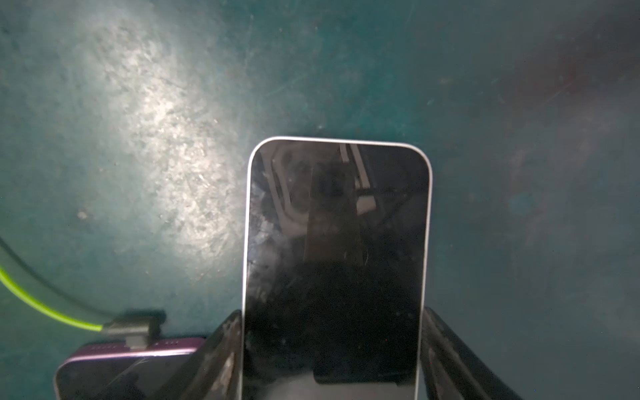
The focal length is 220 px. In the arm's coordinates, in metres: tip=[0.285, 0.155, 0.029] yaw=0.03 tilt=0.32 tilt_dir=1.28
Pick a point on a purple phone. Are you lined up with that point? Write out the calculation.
Purple phone: at (105, 368)
Where the gripper would land: (327, 323)
Error right in the image ≈ -0.103 m
Error up in the image ≈ -0.027 m
Image right, in the arm's axes = (cos(yaw), sin(yaw)) = (cos(0.03), sin(0.03)) = (1.000, 0.030)
Image up, in the arm's axes = (-sin(yaw), cos(yaw)) = (-0.030, 1.000)
Move = error right * image right + error up * image up = -0.103 * (1.000, 0.030) + (-0.027) * (-0.030, 1.000) = (-0.102, -0.030) m
New position = tip + move = (0.285, 0.155) + (-0.102, -0.030) = (0.183, 0.125) m
Distance to move = sqrt((-0.102)^2 + (-0.030)^2) = 0.106 m
Lined up (within 0.02 m)? 0.106 >= 0.02, so no
